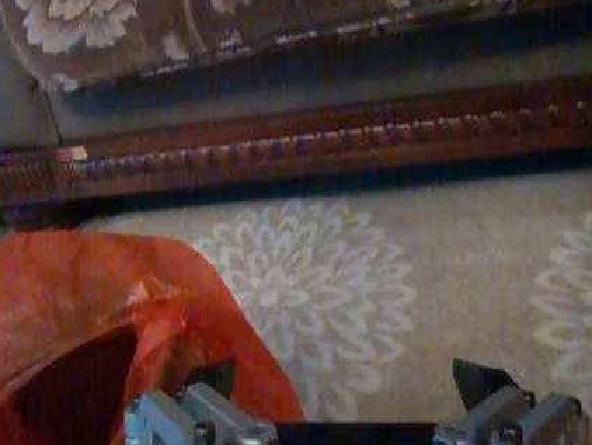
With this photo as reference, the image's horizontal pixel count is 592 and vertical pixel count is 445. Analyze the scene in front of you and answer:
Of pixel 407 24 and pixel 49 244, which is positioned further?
pixel 407 24

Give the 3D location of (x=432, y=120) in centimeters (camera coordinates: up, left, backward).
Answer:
(12.2, -21.8, -71.8)

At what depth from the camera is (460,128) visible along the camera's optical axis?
0.712m

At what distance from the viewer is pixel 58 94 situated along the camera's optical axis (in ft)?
2.703

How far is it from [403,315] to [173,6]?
0.455 meters

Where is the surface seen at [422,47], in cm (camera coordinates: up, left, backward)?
(19.9, -19.2, -68.1)

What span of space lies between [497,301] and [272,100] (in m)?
0.420

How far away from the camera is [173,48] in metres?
0.657

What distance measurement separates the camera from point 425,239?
2.452 ft

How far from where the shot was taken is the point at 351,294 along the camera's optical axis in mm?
694

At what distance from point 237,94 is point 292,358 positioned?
343 millimetres

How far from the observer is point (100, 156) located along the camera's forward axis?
2.781 feet

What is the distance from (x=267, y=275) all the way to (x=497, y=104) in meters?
0.419

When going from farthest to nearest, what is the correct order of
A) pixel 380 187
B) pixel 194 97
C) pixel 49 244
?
pixel 380 187
pixel 194 97
pixel 49 244

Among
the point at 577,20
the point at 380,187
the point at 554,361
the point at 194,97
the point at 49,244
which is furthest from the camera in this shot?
the point at 380,187

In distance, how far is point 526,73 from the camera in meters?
0.670

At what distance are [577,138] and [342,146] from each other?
36.6 centimetres

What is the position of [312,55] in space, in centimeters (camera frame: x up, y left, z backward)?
(19.7, -2.6, -71.8)

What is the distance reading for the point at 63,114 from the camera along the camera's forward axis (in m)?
0.839

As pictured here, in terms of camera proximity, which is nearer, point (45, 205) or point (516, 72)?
point (516, 72)

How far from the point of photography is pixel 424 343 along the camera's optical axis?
604 millimetres

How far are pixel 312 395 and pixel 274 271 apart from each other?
0.724 feet

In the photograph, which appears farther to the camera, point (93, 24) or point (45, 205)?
point (45, 205)
